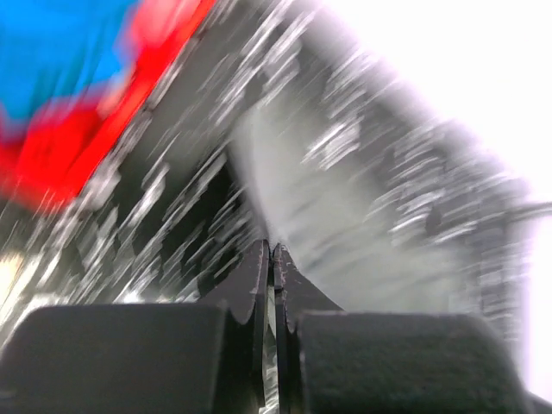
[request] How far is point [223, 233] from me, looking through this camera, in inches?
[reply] It's 16.7 inches away.
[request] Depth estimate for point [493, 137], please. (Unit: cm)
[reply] Its depth is about 70.4 centimetres.
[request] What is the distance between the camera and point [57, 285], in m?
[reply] 0.329 metres or so.
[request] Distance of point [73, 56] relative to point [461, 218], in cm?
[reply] Approximately 68.4 centimetres.
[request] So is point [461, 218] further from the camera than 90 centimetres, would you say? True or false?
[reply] false
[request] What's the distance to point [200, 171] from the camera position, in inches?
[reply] It's 16.6 inches away.
